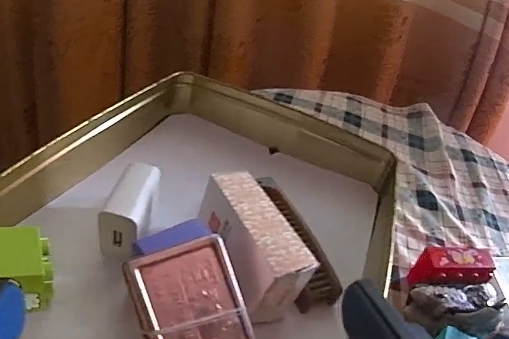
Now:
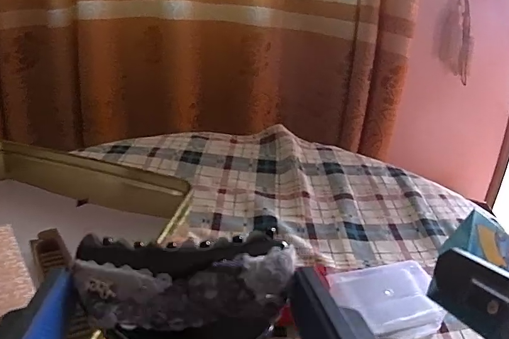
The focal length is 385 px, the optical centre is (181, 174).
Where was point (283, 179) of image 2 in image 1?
[432, 158]
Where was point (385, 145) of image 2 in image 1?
[489, 137]
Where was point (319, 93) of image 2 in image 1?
[440, 74]
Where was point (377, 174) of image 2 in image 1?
[502, 170]
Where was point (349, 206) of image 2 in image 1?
[484, 195]
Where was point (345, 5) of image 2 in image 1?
out of view
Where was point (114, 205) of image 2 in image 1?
[307, 159]
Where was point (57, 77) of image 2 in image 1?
[191, 9]
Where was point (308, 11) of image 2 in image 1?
out of view
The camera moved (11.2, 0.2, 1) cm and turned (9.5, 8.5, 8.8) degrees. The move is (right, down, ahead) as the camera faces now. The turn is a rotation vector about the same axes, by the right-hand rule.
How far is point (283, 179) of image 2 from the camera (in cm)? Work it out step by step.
Match in image 1: (432, 158)
Lens distortion: too large to triangulate
Depth by eye ≈ 38.0 cm
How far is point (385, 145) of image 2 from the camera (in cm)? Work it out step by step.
Match in image 1: (489, 137)
Lens distortion: too large to triangulate
Depth by eye ≈ 65.4 cm
